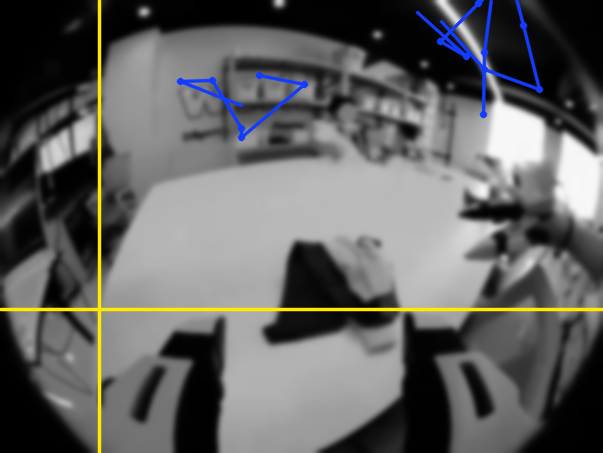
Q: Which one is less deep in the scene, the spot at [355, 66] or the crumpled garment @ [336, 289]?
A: crumpled garment @ [336, 289]
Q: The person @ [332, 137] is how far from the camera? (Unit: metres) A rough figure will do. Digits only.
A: 1.5
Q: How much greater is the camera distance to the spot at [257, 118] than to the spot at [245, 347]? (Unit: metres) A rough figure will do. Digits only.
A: 2.2
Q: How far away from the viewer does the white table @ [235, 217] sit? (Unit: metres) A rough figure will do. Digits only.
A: 0.5
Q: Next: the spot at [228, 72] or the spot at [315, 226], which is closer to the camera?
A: spot at [315, 226]
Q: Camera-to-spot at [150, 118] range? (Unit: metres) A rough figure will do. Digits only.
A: 1.6
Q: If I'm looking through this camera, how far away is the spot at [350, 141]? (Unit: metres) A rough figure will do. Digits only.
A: 1.5
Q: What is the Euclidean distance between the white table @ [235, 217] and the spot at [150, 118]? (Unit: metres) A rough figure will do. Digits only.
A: 2.4
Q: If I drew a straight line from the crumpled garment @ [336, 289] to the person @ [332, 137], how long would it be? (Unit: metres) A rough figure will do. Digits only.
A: 1.5
